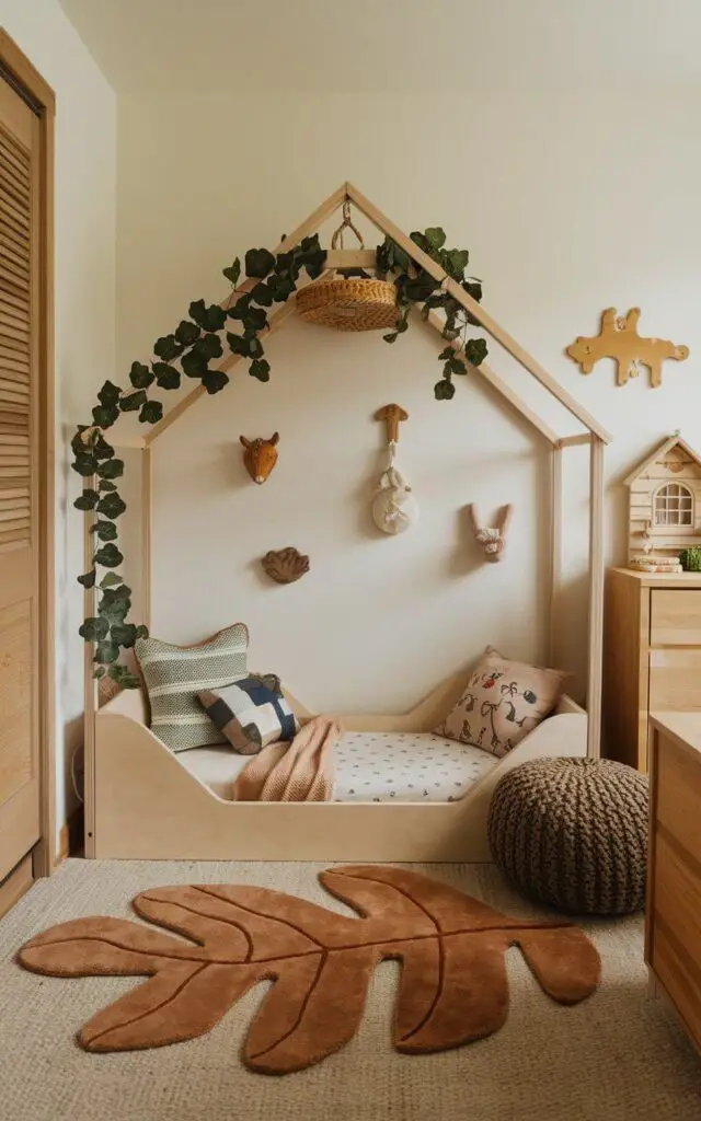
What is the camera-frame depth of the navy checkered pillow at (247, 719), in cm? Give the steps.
Edge pixels: (204, 711), (279, 680)
Real size across the line of sight ≈ 27.0 cm
Apparent size = √((279 - 204)² + (711 - 680)²) = 81 px
Focal length ≈ 910 px
Depth = focal length · real size / apparent size = 910 · 27.0 / 81 = 303.3 cm
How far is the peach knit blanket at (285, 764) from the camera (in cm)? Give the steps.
Edge pixels: (233, 785), (333, 785)
Real size across the line of sight ≈ 30.7 cm
Apparent size = 333 - 233 = 100 px
Depth = focal length · real size / apparent size = 910 · 30.7 / 100 = 279.4 cm
